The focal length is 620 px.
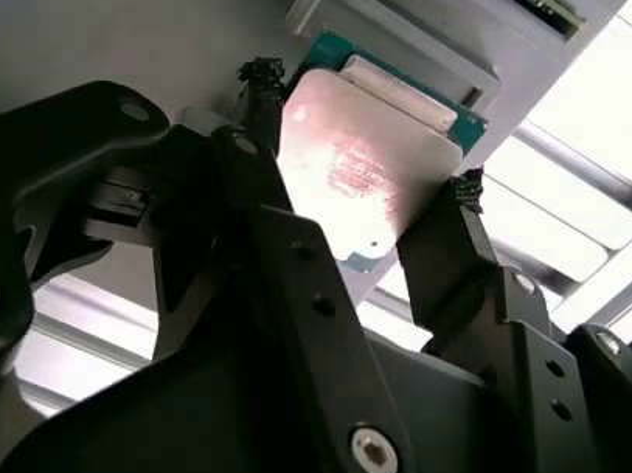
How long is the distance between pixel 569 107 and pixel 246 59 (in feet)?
0.317

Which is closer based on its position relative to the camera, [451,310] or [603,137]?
[451,310]

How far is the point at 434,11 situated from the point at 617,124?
0.071 m

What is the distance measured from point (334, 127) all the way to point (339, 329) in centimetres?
6.8

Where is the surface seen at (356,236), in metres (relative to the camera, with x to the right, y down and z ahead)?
(0.010, 0.000, 0.153)

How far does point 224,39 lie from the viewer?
0.164m

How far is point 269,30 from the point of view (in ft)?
0.532

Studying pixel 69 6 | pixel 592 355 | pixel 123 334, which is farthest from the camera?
pixel 123 334

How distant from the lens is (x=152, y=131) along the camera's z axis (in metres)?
0.102

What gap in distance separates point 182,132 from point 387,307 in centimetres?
13.6

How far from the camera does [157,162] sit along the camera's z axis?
0.336ft

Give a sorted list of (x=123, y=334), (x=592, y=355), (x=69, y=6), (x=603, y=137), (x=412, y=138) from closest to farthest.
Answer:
1. (x=592, y=355)
2. (x=412, y=138)
3. (x=69, y=6)
4. (x=603, y=137)
5. (x=123, y=334)

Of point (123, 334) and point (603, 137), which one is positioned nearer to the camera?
point (603, 137)

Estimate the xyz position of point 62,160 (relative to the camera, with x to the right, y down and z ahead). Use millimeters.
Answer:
(-36, -11, 87)

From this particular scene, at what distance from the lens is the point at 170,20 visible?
161 millimetres

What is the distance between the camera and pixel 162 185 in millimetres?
104

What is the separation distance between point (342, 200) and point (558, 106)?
0.264 ft

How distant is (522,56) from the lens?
16.5 centimetres

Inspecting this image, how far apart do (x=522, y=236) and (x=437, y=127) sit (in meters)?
0.088

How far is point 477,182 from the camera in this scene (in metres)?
0.146

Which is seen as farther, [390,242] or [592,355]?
[390,242]

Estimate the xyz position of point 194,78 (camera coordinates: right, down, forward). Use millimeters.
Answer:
(-34, -45, 170)

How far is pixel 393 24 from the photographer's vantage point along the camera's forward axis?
150 millimetres
